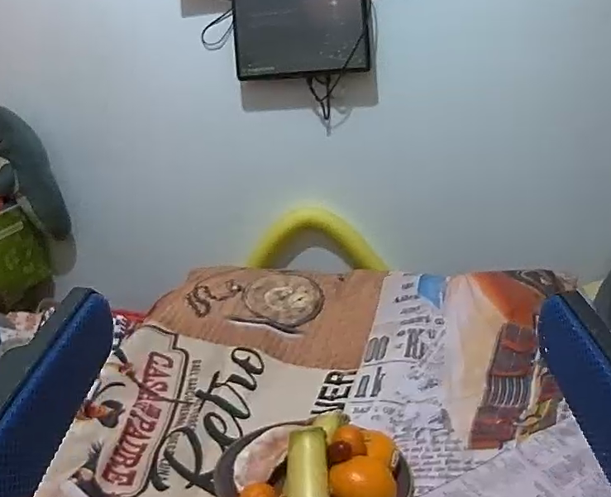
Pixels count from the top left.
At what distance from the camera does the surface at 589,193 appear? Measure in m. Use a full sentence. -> From the viewpoint of this photo, the surface at 589,193 is 1.43 meters away.
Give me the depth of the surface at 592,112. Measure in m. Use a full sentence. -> The z-distance from the camera to the surface at 592,112 is 1.34 meters.
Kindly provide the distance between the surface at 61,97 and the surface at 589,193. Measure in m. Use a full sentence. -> The distance from the surface at 61,97 to the surface at 589,193 is 1.80 meters.
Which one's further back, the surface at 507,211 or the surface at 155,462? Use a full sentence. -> Depth comparison of the surface at 507,211 and the surface at 155,462: the farther is the surface at 507,211.
